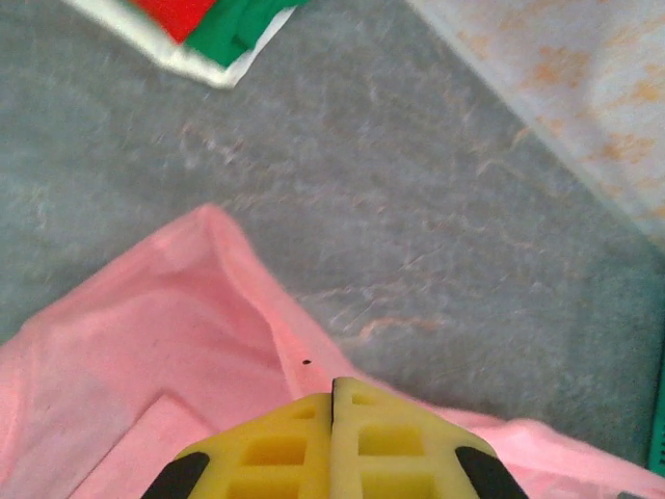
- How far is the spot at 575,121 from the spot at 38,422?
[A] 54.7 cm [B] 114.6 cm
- [A] 54.7 cm
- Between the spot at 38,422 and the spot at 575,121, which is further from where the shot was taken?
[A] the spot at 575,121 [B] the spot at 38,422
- [A] the spot at 575,121
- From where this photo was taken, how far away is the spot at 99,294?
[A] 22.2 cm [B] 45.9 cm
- [A] 22.2 cm
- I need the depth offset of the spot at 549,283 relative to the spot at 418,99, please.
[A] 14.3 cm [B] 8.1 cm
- [B] 8.1 cm
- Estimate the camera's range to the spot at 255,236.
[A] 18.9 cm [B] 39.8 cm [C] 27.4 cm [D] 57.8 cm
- [C] 27.4 cm
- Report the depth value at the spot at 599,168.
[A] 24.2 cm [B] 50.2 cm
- [B] 50.2 cm
